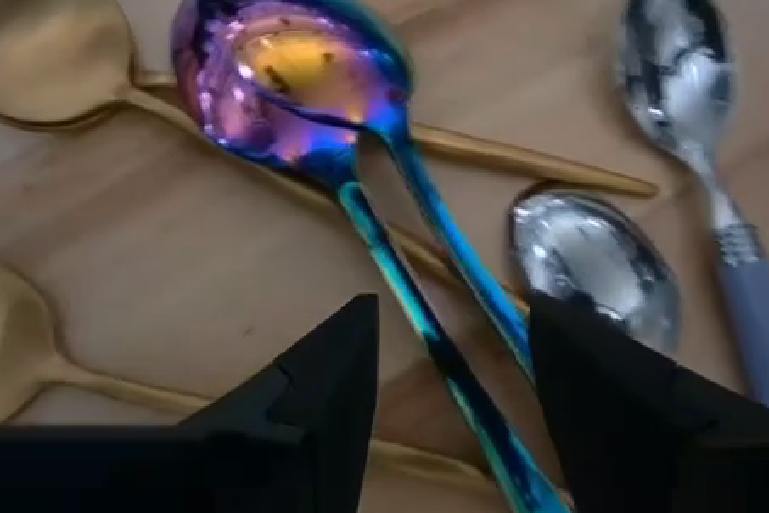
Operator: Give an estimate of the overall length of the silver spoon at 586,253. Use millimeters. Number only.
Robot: 51
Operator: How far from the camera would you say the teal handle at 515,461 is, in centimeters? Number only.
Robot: 13.0
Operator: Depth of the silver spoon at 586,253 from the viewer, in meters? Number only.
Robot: 0.143
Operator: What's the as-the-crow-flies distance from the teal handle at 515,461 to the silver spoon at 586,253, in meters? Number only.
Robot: 0.054
